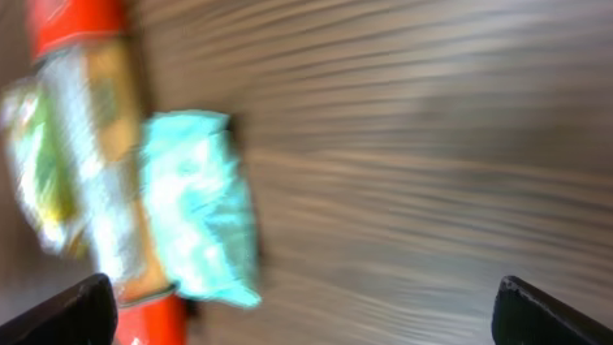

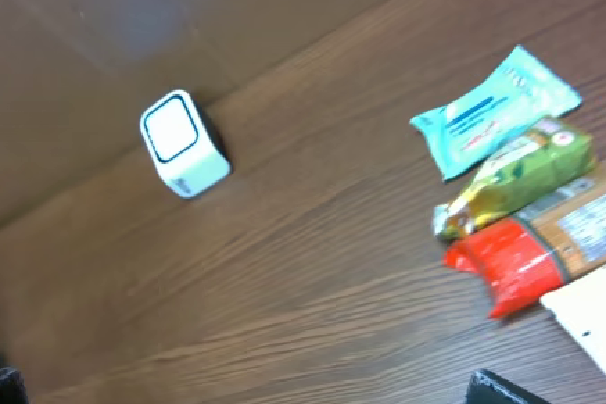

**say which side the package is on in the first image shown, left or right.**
Left

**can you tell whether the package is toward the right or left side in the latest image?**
Right

